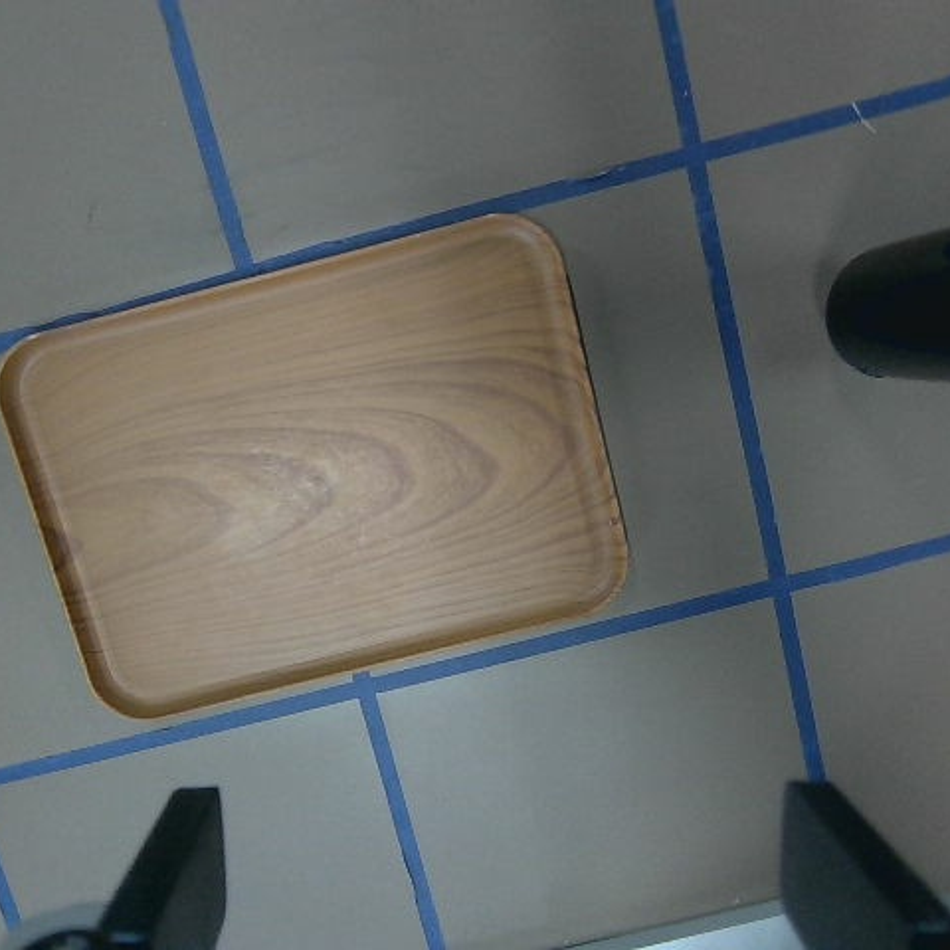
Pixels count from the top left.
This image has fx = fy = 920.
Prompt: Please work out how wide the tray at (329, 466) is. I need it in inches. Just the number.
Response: 12.2

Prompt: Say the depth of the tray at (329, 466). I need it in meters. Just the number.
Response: 0.500

